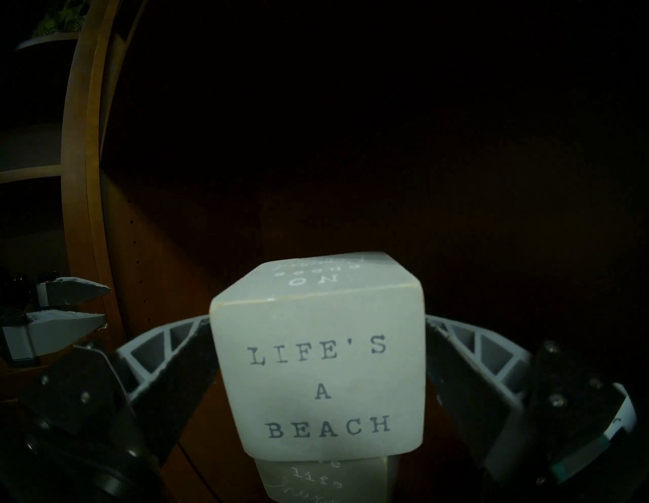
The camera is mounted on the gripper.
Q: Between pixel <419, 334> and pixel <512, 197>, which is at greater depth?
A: Pixel <512, 197>
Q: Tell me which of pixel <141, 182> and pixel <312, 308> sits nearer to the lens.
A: Pixel <312, 308>
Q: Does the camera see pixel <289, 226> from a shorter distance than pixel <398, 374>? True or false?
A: False
